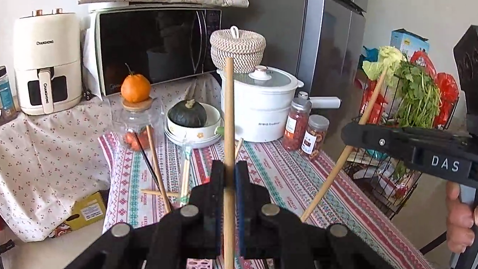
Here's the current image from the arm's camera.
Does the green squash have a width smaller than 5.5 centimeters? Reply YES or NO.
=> NO
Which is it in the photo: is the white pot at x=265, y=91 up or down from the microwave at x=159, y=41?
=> down
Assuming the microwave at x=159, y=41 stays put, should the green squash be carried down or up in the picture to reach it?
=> up
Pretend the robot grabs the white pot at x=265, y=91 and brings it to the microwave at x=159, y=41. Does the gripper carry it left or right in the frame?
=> left
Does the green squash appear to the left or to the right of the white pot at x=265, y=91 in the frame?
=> left
